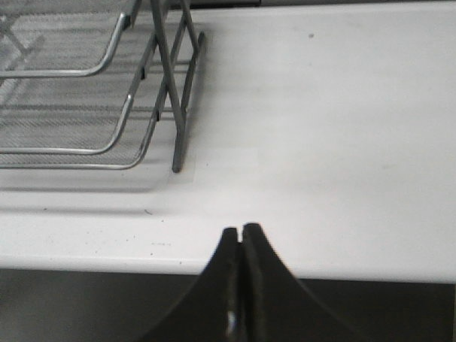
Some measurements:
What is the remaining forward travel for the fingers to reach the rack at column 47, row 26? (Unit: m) Approx. 0.31 m
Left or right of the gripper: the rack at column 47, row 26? Left
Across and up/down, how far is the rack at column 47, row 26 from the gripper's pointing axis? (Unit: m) 0.20 m to the left, 0.06 m up
